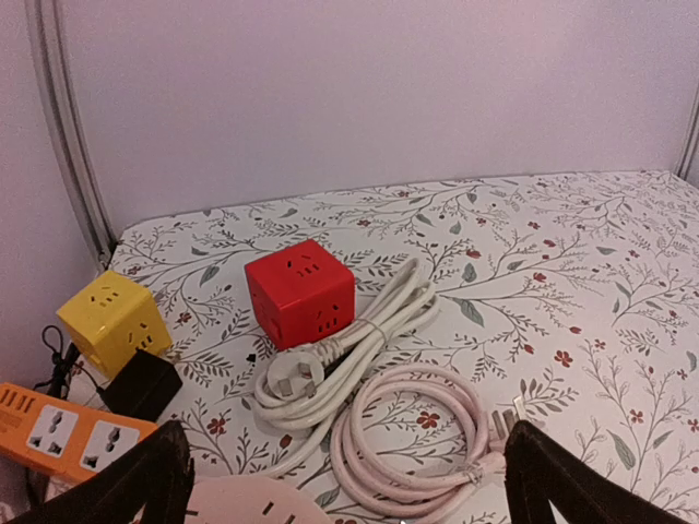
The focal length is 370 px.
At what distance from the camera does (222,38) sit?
344 mm

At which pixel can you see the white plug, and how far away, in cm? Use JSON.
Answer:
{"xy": [293, 377], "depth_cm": 21.3}

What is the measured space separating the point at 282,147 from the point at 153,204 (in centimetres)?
18.1

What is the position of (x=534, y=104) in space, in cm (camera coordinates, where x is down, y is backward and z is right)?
(-23.1, -48.5, 28.5)

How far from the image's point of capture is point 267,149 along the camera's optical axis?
433 mm

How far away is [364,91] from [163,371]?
0.37 metres

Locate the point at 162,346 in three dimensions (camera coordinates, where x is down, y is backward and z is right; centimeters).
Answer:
(7.0, -26.0, -14.3)

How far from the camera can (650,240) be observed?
39.7 cm

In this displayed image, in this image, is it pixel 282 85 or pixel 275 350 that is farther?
pixel 282 85

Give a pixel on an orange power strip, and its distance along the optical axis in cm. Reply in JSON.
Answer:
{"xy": [60, 431], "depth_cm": 16.8}

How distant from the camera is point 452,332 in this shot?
0.942ft

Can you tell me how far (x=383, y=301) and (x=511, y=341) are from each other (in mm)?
110

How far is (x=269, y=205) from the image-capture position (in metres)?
0.46

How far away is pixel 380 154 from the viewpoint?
47.6cm

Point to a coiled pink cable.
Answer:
[350, 450]

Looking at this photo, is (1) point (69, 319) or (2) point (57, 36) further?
(2) point (57, 36)

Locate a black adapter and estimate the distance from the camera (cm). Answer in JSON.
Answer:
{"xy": [140, 384], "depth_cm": 21.4}

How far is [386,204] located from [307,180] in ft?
0.35

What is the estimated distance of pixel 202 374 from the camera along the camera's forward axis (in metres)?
0.25

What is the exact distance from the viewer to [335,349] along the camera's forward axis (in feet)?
0.79

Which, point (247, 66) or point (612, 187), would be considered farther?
point (612, 187)
